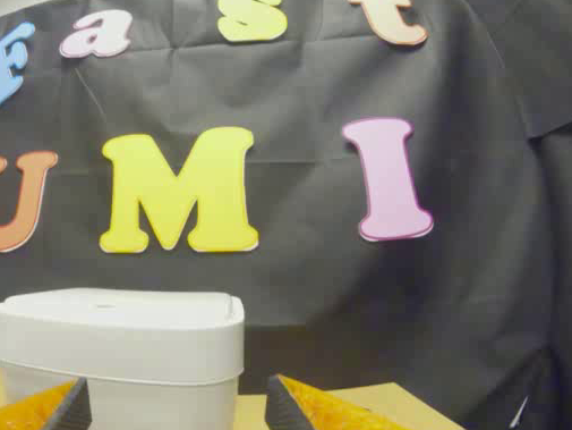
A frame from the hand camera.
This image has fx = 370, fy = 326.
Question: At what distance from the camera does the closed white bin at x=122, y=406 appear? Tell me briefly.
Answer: Estimated at 0.200 meters.

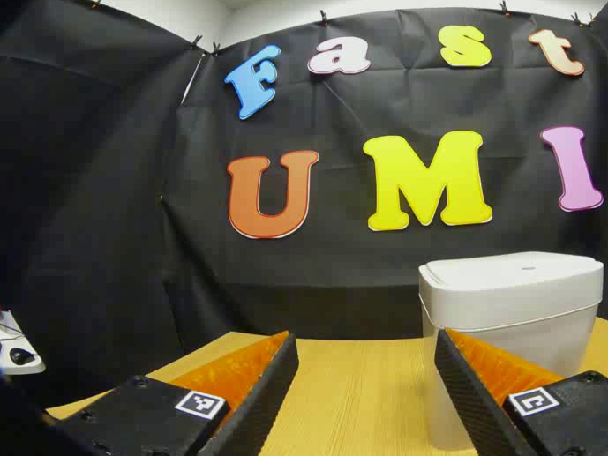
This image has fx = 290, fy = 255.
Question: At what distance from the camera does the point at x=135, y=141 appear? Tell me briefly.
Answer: Estimated at 0.760 meters.

